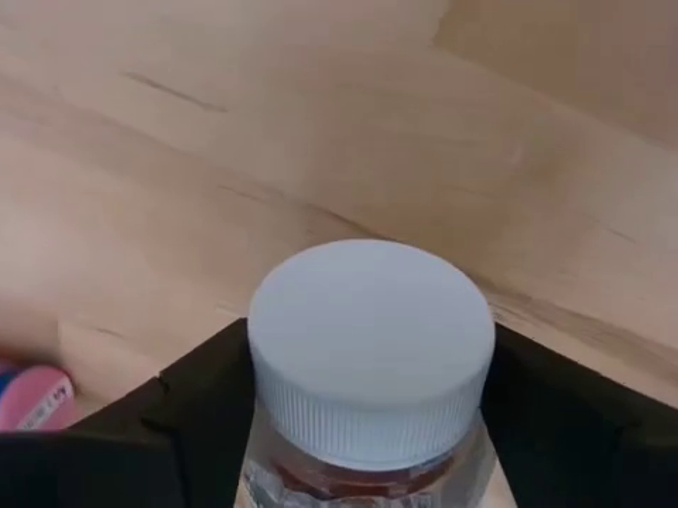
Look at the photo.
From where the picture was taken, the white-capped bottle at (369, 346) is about 8.3 centimeters away.
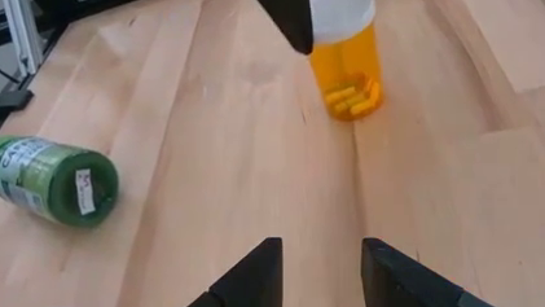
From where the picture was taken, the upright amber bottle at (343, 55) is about 22.9 centimeters away.
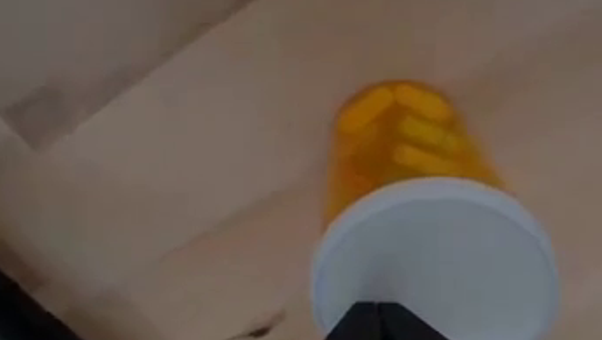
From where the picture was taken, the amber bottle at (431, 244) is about 10.0 centimeters away.
